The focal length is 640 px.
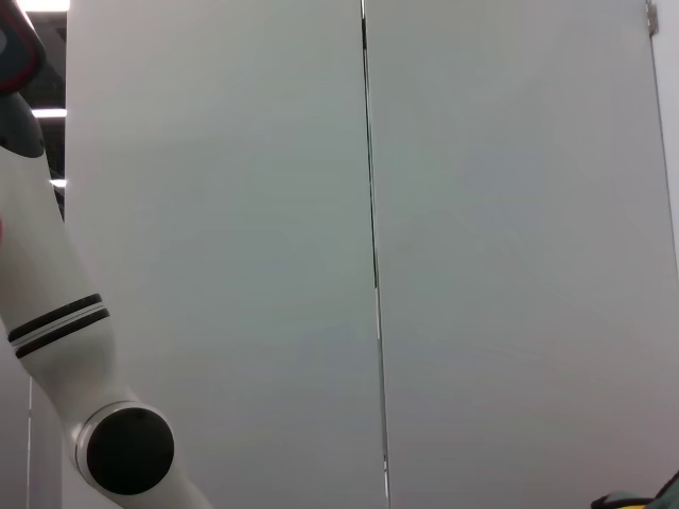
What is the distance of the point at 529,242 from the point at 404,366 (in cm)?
21.9

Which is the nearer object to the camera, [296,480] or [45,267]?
[45,267]

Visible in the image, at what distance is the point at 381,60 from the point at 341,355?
14.80 inches

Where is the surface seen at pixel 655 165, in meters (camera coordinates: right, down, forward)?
(0.389, -0.114, 0.819)

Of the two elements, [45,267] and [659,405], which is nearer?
[45,267]

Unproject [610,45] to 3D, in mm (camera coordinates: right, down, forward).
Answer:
(341, -274, 839)

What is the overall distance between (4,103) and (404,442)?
54.5cm

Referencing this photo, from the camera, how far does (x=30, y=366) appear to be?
0.428m

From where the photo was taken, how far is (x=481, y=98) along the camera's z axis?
2.691ft

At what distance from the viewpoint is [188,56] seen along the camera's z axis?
813 millimetres

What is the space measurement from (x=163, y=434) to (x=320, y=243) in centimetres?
39.3

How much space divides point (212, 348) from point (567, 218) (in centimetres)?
46.2

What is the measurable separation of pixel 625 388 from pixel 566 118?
342 millimetres

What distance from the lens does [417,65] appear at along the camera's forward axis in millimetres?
823

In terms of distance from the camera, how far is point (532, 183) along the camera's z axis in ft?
2.650

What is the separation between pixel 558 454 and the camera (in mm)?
762

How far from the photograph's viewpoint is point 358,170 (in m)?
0.801

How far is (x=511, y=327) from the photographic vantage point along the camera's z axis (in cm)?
78.2

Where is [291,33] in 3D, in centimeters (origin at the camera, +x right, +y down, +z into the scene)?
(-7.0, -28.4, 82.3)

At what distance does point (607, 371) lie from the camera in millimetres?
779
